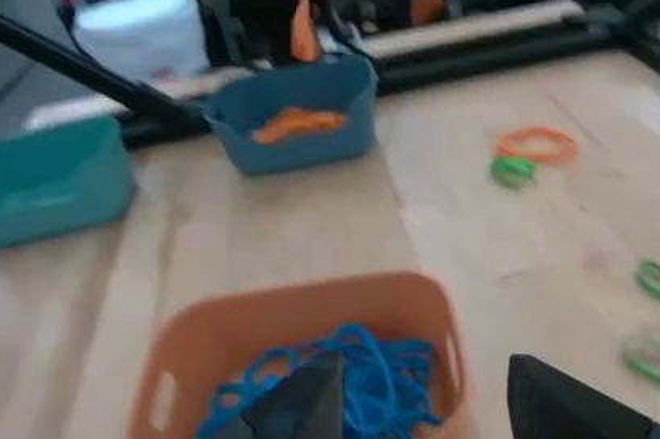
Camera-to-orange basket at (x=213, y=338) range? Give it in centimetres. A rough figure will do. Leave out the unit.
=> 29
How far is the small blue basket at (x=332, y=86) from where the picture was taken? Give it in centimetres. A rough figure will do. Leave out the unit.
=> 53
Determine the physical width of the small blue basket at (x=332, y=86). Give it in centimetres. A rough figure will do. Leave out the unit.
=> 14
